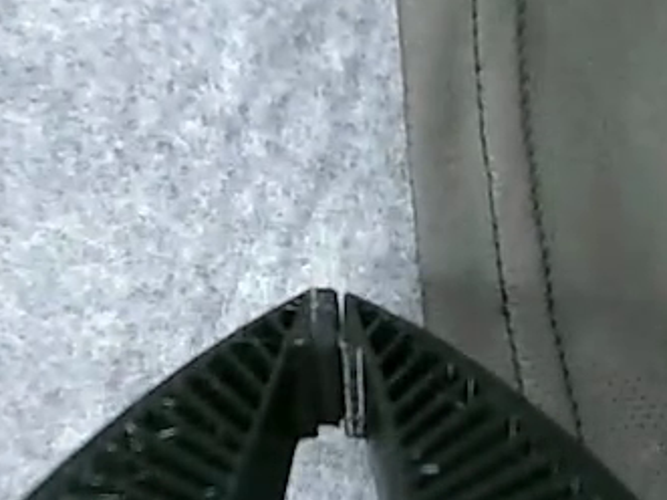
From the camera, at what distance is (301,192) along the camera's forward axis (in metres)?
0.14

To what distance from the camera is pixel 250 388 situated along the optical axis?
0.362 feet

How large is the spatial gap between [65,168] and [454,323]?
68 mm

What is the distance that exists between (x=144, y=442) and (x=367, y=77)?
0.221ft

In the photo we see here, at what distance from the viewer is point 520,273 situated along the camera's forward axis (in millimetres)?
130

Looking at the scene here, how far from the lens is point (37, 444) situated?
153 mm

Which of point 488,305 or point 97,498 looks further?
point 488,305

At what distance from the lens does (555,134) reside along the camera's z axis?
0.422ft

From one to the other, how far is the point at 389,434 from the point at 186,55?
74 millimetres

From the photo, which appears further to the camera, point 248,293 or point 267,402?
point 248,293

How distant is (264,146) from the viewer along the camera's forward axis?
144 millimetres

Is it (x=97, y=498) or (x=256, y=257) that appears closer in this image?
(x=97, y=498)

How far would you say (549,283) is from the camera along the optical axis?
130 millimetres

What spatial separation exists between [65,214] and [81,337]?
2.0cm

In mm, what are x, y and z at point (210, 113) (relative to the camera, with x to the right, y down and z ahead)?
(-20, -22, 145)

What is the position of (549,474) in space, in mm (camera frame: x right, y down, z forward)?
(21, 22, 92)

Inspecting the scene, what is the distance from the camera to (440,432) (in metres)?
0.10

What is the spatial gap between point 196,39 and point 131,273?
39 millimetres

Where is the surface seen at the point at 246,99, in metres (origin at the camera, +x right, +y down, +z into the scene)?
(-0.014, -0.024, 0.144)

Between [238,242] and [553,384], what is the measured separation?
2.05 inches

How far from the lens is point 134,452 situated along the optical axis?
9.7 centimetres
